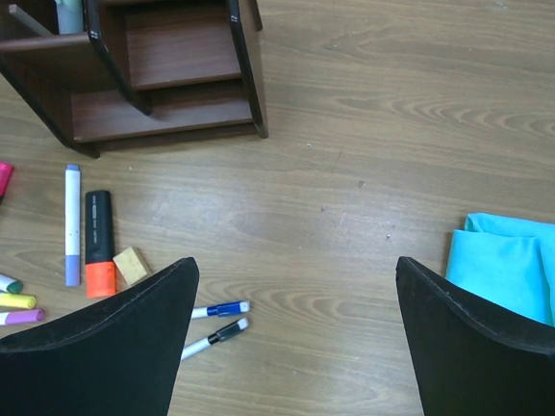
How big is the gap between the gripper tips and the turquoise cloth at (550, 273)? 29.3 cm.
